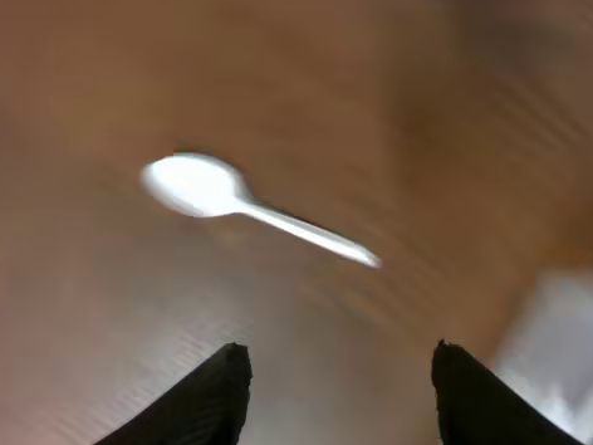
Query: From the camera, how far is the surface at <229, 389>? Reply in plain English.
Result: It's 8.4 cm away.
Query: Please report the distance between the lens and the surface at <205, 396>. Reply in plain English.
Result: It's roughly 7.0 cm from the lens.
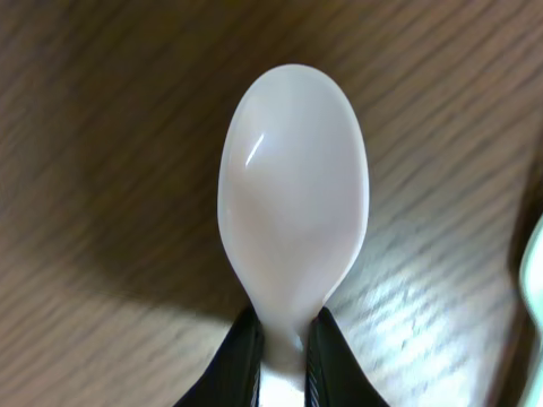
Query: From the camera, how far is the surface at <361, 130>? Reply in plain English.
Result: It's 8.4 cm away.
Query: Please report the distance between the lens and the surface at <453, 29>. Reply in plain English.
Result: It's roughly 7.7 cm from the lens.
